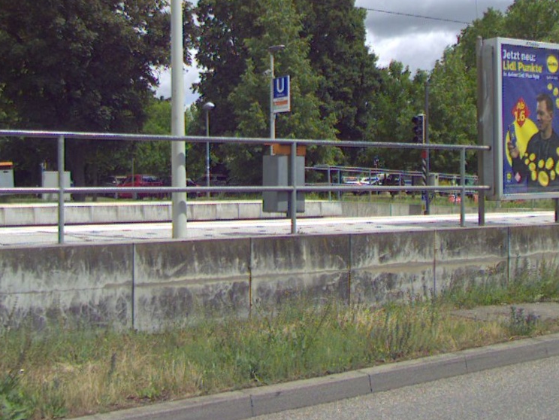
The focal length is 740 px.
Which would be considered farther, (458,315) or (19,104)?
(19,104)

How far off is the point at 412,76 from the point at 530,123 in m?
35.3

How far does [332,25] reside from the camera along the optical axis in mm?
37782

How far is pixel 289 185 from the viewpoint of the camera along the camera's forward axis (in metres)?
7.42

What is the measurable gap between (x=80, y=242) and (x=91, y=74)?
18.8m

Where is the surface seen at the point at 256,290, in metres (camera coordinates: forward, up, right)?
(7.03, -0.72, -0.23)

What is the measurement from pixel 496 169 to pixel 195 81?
101 ft

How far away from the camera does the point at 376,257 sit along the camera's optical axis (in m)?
7.97

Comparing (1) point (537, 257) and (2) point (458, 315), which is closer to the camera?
(2) point (458, 315)

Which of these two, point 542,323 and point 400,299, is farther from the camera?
point 400,299

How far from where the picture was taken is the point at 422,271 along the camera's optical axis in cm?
834

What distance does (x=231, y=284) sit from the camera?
6872 mm

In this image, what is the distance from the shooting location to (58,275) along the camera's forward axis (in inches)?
233

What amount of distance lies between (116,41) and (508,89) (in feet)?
52.6

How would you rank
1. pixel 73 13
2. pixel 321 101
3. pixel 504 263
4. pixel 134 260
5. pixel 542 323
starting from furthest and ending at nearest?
pixel 321 101, pixel 73 13, pixel 504 263, pixel 542 323, pixel 134 260

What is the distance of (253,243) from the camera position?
22.9 feet

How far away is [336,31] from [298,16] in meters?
4.66

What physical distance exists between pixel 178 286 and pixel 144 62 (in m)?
21.0

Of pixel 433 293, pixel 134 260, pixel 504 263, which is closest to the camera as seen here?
pixel 134 260

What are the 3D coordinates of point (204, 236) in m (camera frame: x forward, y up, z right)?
(6.95, -0.24, -0.72)

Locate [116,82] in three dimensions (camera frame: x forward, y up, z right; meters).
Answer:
(25.08, 4.24, -5.69)

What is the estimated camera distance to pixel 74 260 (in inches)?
237

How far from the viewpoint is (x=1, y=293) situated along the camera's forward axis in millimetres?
5617
